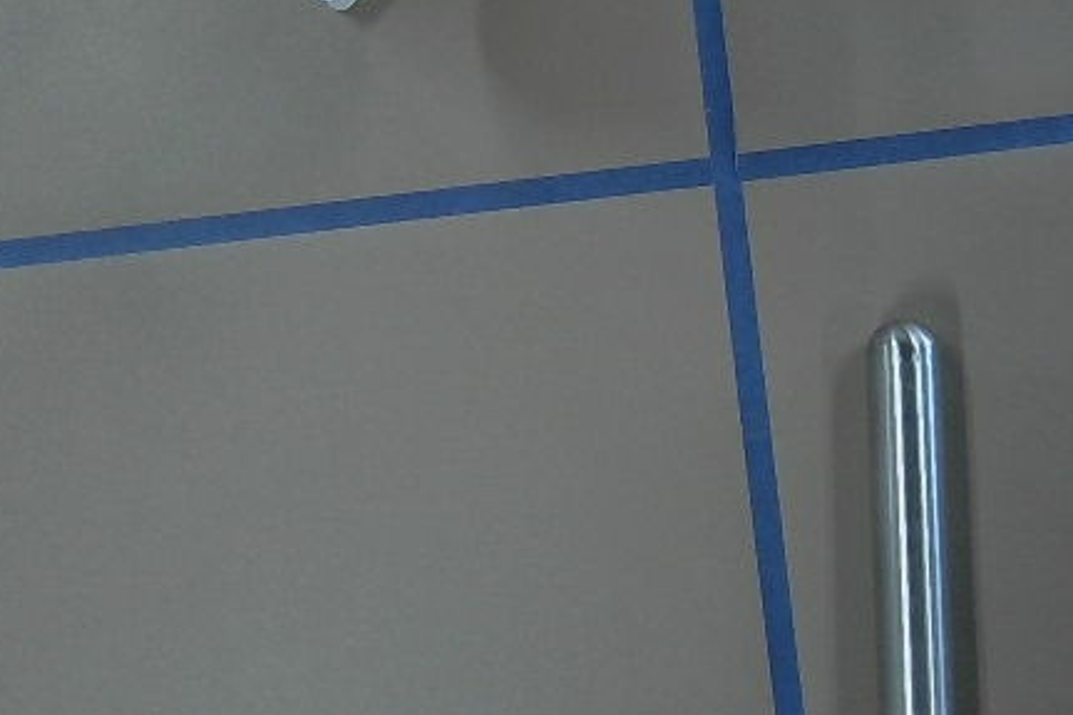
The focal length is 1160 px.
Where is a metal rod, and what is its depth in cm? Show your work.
Location: (902, 358)
Opposite edges: (879, 595), (946, 593)
Apparent size = sqrt((946 - 879)^2 + (595 - 593)^2) = 67 px
True size ≈ 2.2 cm
Depth = focal length * true size / apparent size = 1160 * 2.2 / 67 = 38.1 cm
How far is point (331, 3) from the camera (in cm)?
40.8
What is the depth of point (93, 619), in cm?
40.8
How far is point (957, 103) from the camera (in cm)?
40.1
